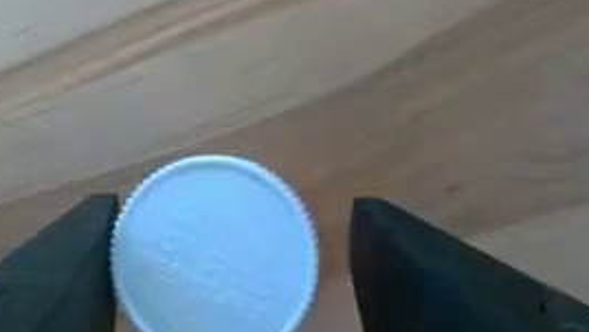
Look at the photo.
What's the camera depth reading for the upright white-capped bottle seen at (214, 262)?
3.7 inches
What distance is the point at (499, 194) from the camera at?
5.8 inches
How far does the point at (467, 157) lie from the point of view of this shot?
5.8 inches
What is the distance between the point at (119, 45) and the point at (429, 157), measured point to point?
2.8 inches
